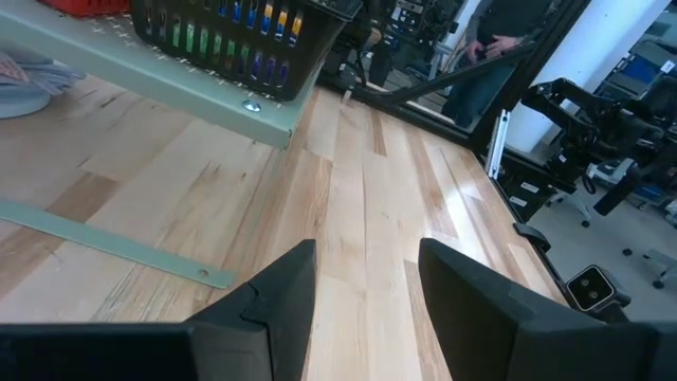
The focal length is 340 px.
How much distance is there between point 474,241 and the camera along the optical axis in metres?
0.45

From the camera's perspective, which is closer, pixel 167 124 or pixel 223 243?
pixel 223 243

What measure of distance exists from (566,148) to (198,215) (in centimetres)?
85.2

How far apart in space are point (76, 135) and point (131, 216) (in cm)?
11.1

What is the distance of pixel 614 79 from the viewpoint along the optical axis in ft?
15.67

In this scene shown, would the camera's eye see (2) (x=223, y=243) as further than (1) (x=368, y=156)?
No

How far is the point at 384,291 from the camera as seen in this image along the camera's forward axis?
1.025 feet

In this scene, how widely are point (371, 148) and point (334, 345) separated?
36.2 centimetres

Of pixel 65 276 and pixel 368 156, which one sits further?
pixel 368 156

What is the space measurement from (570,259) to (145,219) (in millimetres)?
3079

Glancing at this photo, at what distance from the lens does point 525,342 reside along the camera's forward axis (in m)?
0.06

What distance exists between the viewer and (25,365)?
0.04 meters

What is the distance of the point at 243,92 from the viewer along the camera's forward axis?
184mm

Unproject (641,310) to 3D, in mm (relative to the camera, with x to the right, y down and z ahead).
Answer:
(2153, 836, 2427)

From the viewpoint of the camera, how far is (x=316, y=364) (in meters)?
0.23

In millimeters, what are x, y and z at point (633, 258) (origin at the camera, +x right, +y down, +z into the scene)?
(2781, 618, 3222)

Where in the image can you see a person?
(497, 26)

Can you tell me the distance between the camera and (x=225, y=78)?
18.7 cm
